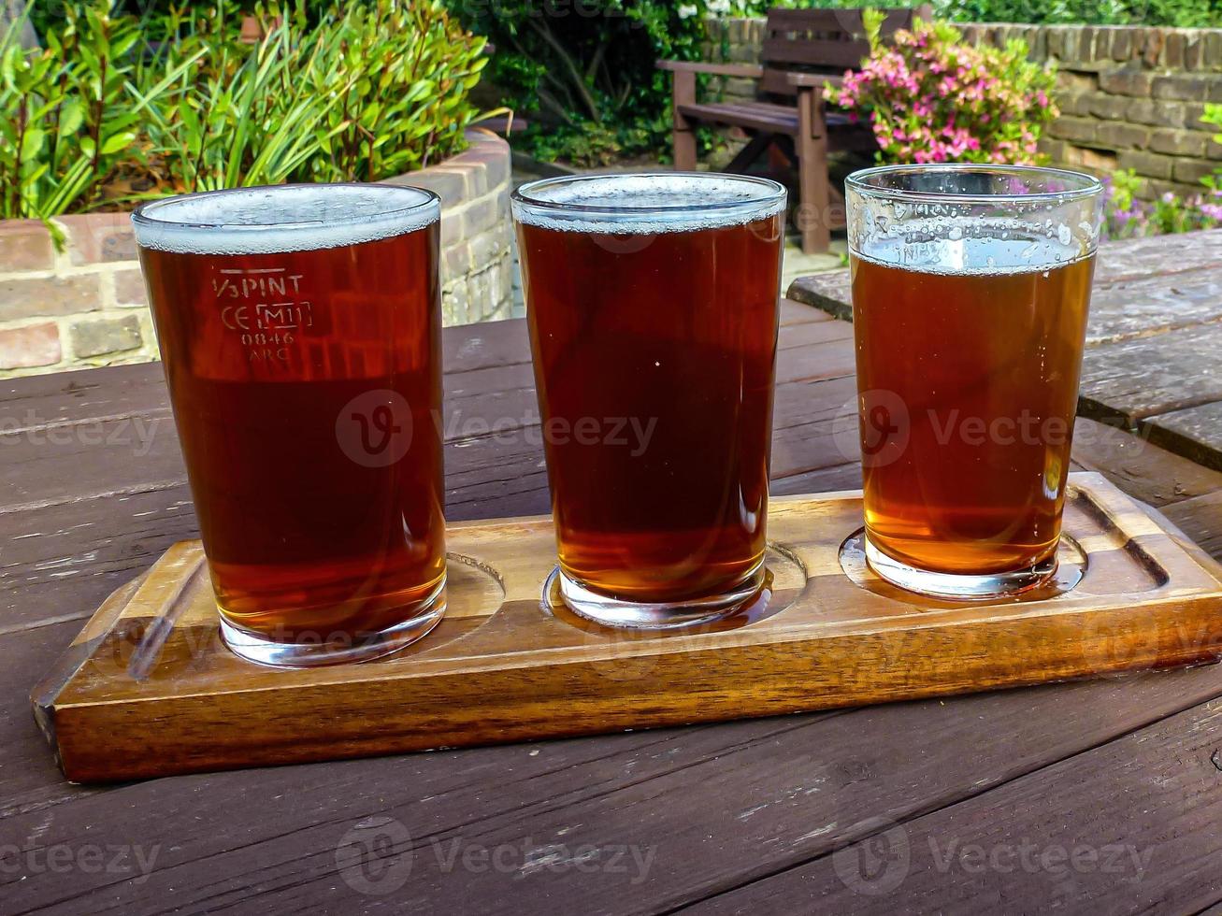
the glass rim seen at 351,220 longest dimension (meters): 0.063
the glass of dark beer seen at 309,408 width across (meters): 0.054
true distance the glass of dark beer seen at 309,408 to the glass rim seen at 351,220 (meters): 0.039
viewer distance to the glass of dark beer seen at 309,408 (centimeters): 33.7
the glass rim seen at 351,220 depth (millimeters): 327
